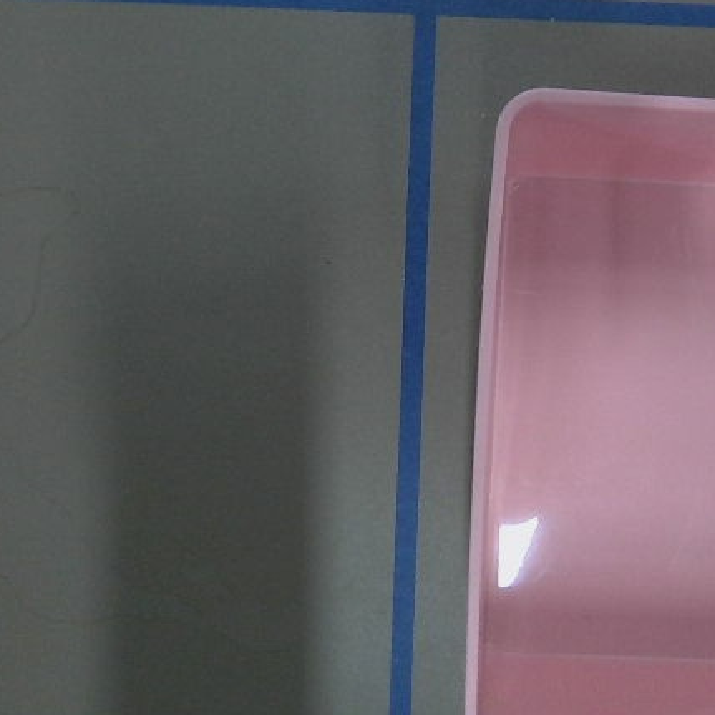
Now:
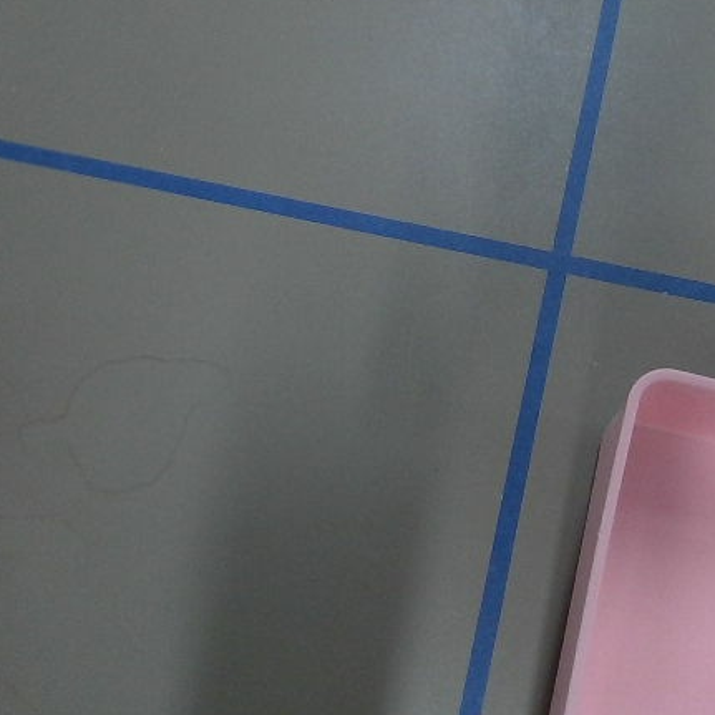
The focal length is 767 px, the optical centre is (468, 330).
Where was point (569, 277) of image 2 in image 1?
[440, 19]
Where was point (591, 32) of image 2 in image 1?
out of view
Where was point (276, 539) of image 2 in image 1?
[171, 364]
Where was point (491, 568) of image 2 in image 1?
[405, 353]
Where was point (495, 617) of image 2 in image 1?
[417, 401]
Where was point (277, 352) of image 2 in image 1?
[125, 162]
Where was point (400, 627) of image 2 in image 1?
[321, 428]
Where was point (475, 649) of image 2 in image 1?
[401, 435]
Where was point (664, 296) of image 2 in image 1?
[550, 23]
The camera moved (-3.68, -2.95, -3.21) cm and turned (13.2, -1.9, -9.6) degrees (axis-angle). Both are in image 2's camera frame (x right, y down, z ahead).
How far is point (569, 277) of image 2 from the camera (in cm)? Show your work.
Match in image 1: (440, 19)
Lens distortion: small
Without the rotation = (440, 19) rotated by (-13.2, 1.9, 9.6) degrees = (501, 211)
Shift in x = 501 - 569 = -68 px
Pixels from centre = 501 - 468 = 33 px
Depth = (focal length * move right - pixels from centre * move ahead) / shift = (767 * (-3.68) - 33 * (-3.21)) / (-68) = (-2822.56 - (-105.93)) / (-68) = -2716.63 / (-68) = 40.0 cm
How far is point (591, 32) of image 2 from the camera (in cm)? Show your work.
Match in image 1: out of view, so can't triangulate
Estimated depth ~ 43.0 cm
